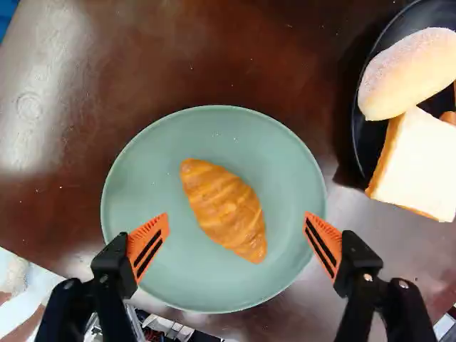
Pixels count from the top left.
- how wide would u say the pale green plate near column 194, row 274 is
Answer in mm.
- 210 millimetres
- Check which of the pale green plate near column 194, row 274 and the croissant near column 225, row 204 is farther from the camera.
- the pale green plate
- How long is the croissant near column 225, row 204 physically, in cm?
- 13.0 centimetres
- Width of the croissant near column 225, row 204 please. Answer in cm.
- 6.3 centimetres
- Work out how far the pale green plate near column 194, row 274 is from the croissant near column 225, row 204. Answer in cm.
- 12.4 centimetres
